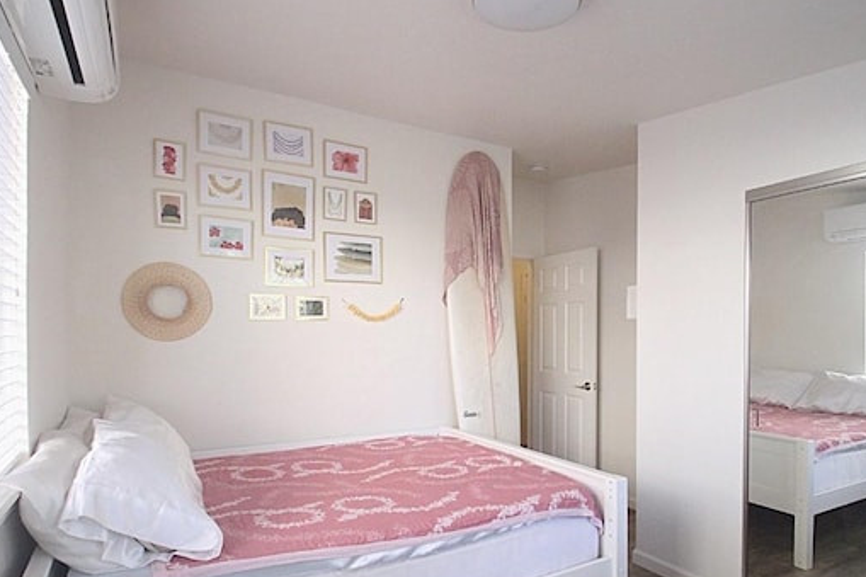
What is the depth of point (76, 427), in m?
2.074
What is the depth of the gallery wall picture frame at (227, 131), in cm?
270.9
